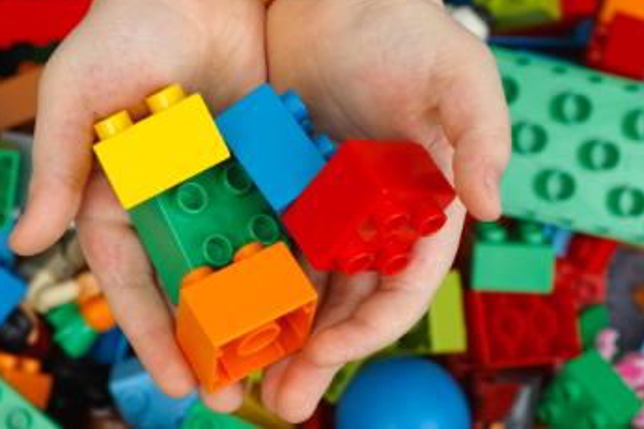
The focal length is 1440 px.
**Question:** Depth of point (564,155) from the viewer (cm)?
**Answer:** ~53.7 centimetres.

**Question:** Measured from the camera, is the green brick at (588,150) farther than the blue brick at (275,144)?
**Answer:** Yes.

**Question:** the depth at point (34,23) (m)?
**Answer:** ~0.519 metres.

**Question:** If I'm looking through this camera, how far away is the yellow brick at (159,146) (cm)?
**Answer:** ~37.8 centimetres.

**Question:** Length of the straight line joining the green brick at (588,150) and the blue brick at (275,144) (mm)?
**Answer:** ~195 millimetres.

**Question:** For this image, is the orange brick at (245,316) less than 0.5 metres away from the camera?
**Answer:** Yes.

